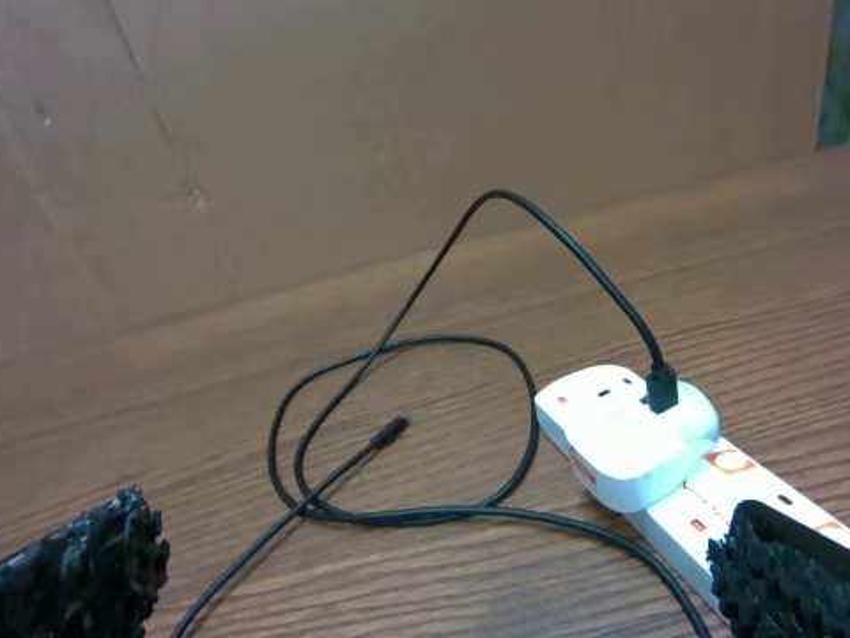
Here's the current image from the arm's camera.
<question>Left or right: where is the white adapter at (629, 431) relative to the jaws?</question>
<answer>Right, no doubt.</answer>
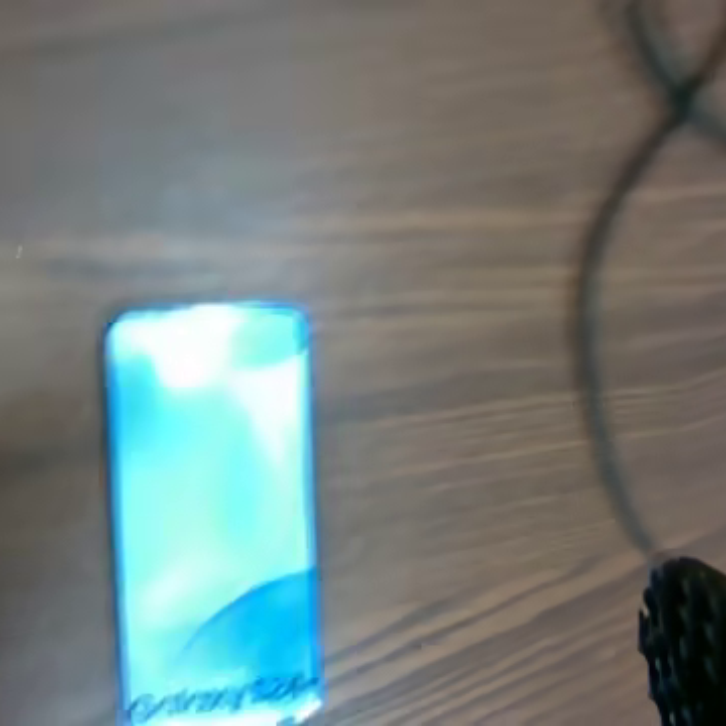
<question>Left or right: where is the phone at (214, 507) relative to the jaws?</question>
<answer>Left, no doubt.</answer>
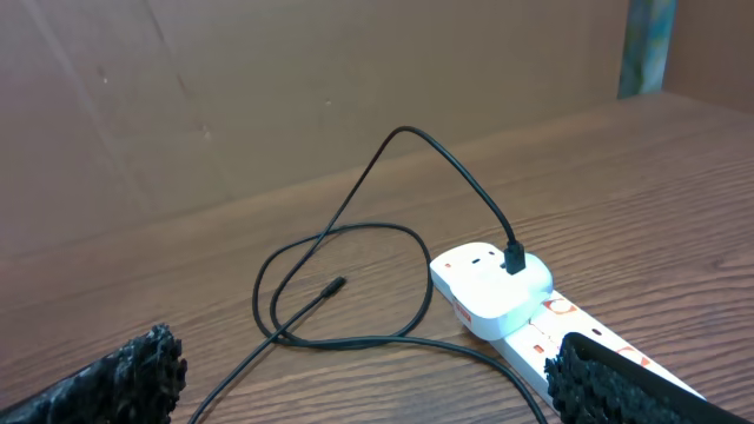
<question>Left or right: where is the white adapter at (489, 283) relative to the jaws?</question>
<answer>Right, no doubt.</answer>
